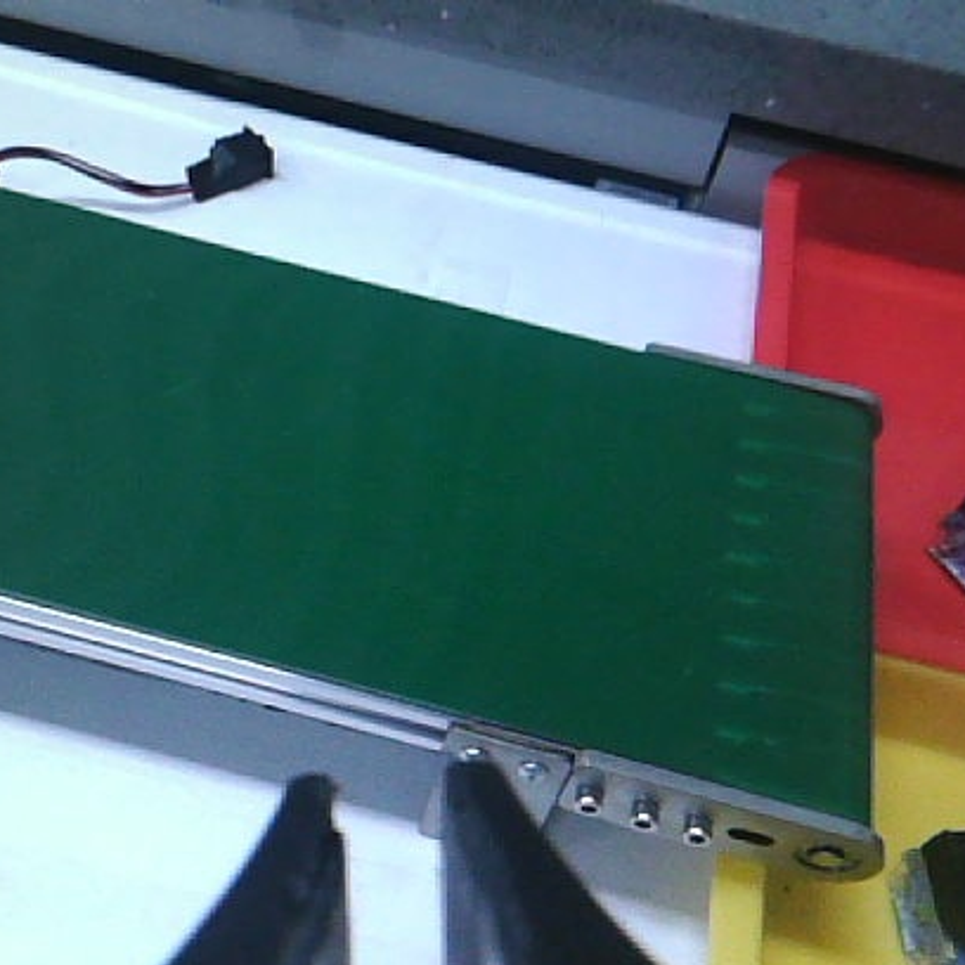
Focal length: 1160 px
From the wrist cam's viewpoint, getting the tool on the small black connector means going up.
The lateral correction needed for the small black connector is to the left.
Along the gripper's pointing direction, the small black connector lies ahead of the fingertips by 43.7 centimeters.
